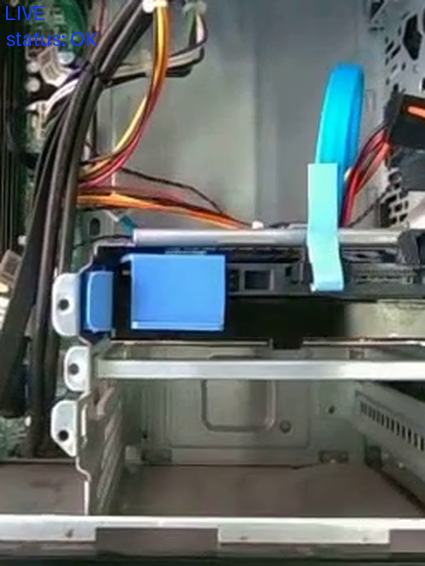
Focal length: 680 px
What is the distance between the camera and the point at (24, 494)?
26.7 cm.

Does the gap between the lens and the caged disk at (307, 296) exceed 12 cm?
Yes.

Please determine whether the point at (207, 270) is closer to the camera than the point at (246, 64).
Yes.

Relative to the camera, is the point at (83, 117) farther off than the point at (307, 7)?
No.

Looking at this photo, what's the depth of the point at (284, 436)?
34.4 cm.

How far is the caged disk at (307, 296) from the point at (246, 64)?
19.4 cm.

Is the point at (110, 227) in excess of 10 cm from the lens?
Yes.

